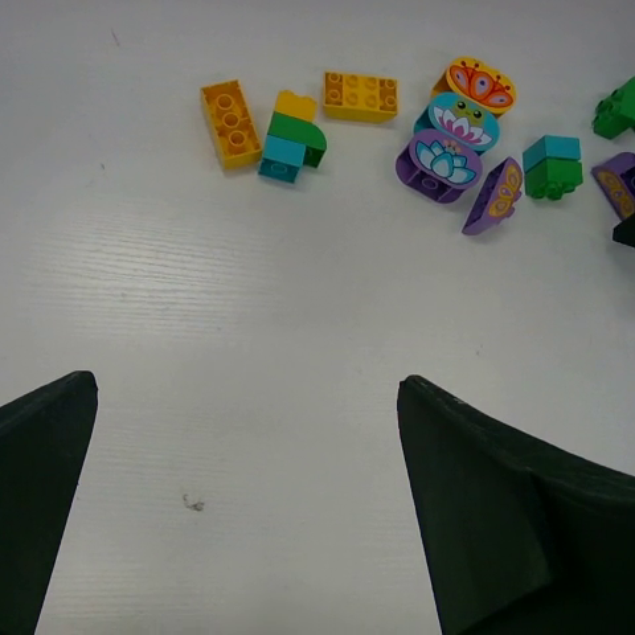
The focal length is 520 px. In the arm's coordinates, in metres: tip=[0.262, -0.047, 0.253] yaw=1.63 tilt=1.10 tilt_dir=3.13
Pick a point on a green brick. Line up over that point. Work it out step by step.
Green brick: at (553, 177)
Spot straight below the gripper: (208, 417)
Gap right in the picture ≈ 0.272 m
Gap up in the picture ≈ 0.193 m
Picture right, in the arm's axes = (cos(yaw), sin(yaw)) = (cos(1.63), sin(1.63)) = (-0.059, 0.998)
Picture up, in the arm's axes = (-sin(yaw), cos(yaw)) = (-0.998, -0.059)
Move = gap right × picture right + gap up × picture up = 0.272 × (-0.059, 0.998) + 0.193 × (-0.998, -0.059) = (-0.209, 0.260) m
Goal = tip + move = (0.262, -0.047) + (-0.209, 0.260) = (0.053, 0.213) m
Distance to move = √((-0.209)² + 0.260²) = 0.334 m
Lined up already (within 0.02 m)? 0.334 ≥ 0.02, so no
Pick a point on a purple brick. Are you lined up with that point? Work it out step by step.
Purple brick: at (500, 192)
Spot straight below the gripper: (208, 417)
Gap right in the picture ≈ 0.221 m
Gap up in the picture ≈ 0.174 m
Picture right, in the arm's axes = (cos(yaw), sin(yaw)) = (cos(1.63), sin(1.63)) = (-0.059, 0.998)
Picture up, in the arm's axes = (-sin(yaw), cos(yaw)) = (-0.998, -0.059)
Move = gap right × picture right + gap up × picture up = 0.221 × (-0.059, 0.998) + 0.174 × (-0.998, -0.059) = (-0.187, 0.210) m
Goal = tip + move = (0.262, -0.047) + (-0.187, 0.210) = (0.075, 0.163) m
Distance to move = √((-0.187)² + 0.210²) = 0.281 m
Lined up (within 0.02 m)? 0.281 ≥ 0.02, so no
